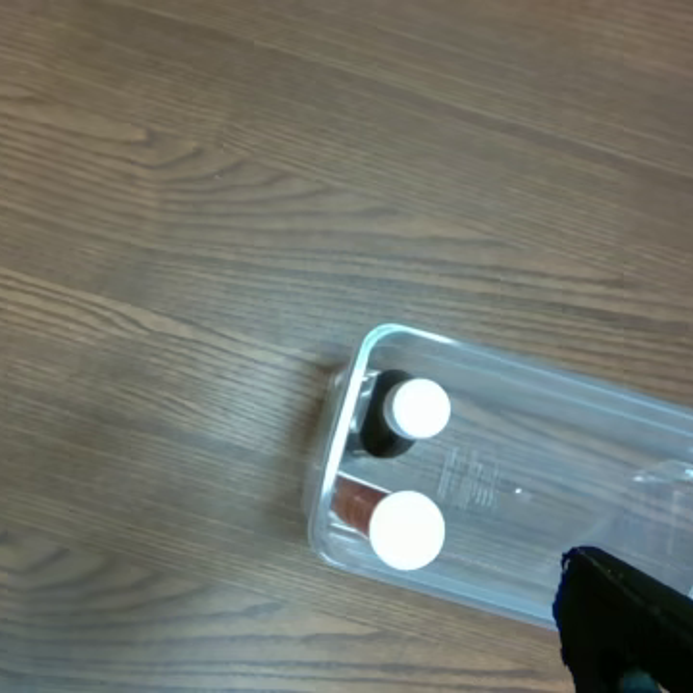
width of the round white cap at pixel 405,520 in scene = 1.3 inches.
